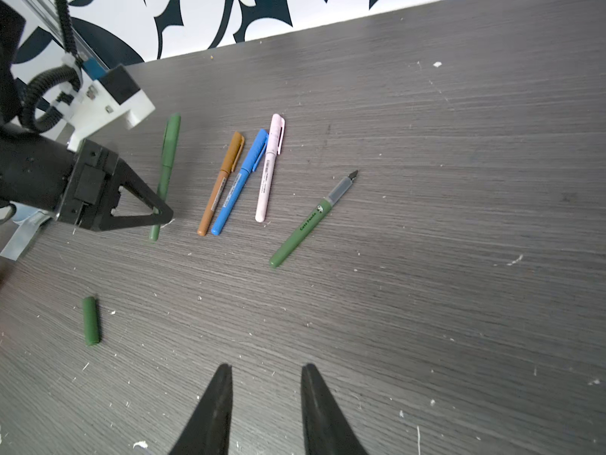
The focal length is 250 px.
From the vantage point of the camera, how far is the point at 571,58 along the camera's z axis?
26.5cm

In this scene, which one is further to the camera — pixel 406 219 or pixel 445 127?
pixel 445 127

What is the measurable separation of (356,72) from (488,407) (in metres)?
0.34

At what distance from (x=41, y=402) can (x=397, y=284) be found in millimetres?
406

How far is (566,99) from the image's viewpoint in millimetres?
249

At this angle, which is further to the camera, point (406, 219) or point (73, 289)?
point (73, 289)

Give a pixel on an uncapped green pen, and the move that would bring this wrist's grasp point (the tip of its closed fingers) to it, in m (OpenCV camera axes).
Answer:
(310,225), offset (0.017, -0.054, 0.159)

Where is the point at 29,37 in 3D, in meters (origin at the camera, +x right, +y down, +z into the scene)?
(-0.596, -0.388, 0.483)

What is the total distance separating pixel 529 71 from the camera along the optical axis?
27.1 cm

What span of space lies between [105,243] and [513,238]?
0.46m

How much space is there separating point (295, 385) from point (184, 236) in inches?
7.95

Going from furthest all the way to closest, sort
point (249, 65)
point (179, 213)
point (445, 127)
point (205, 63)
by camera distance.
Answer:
1. point (205, 63)
2. point (249, 65)
3. point (179, 213)
4. point (445, 127)

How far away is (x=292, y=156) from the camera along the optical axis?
1.006 ft

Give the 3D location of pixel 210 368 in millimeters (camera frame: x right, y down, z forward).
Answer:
(-87, 122, 226)

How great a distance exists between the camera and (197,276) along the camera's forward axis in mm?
271

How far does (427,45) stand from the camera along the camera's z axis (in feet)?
1.06

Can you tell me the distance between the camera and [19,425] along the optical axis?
251mm

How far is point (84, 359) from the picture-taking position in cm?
26.5
